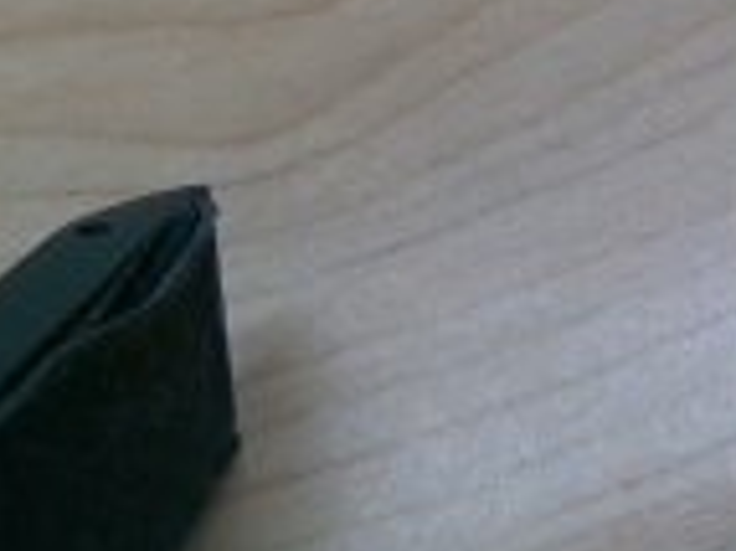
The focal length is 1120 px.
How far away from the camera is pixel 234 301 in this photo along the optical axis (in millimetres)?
109

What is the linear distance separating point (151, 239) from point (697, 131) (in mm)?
55

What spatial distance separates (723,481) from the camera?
94 mm

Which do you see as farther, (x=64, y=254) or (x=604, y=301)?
(x=604, y=301)

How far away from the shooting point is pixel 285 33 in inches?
4.77

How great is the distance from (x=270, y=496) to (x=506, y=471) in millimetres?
21

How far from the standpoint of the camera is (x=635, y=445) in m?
0.096

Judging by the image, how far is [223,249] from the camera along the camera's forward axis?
11.2 cm

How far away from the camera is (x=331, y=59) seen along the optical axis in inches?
4.67

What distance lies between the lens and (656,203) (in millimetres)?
105

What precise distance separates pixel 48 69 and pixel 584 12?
57 mm

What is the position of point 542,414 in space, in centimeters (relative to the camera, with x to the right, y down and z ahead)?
(1.6, 1.2, 9.9)

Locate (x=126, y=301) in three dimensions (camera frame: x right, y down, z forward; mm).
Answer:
(-16, 2, 80)

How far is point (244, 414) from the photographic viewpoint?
10.5 cm

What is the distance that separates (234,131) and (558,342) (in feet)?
0.132

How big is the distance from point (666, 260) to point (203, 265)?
0.044 m

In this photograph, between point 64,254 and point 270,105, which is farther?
point 270,105

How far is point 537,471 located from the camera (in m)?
0.097

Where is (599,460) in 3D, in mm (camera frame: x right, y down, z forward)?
(20, 16, 96)
